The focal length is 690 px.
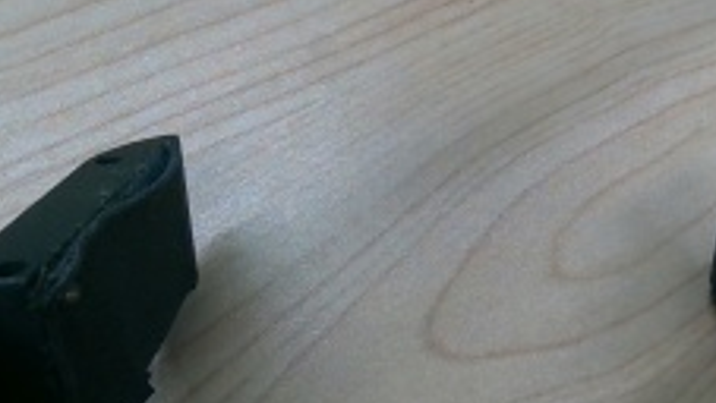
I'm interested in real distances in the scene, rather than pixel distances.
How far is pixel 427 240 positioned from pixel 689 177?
5.2 centimetres

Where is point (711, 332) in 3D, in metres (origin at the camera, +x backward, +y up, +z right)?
(-0.118, -0.023, 0.063)

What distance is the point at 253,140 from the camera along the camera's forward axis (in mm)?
133

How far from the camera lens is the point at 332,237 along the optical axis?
0.126 meters

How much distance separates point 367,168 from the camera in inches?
5.13

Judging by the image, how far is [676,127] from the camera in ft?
0.426

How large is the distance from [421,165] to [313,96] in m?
0.025

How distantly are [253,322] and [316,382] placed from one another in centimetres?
1.5

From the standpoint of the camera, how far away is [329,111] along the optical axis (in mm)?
134

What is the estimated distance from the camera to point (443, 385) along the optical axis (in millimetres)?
117

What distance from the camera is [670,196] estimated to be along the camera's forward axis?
126 mm

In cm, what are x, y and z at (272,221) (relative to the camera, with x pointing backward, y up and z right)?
(-12.8, -0.4, -1.5)

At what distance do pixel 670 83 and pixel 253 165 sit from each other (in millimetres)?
83

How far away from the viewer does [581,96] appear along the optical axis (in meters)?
0.132

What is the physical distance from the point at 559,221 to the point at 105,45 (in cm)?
9.3

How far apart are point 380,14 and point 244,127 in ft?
0.117

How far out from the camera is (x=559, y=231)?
12.5cm

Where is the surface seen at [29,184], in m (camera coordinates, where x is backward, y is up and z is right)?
(-0.130, 0.003, -0.060)
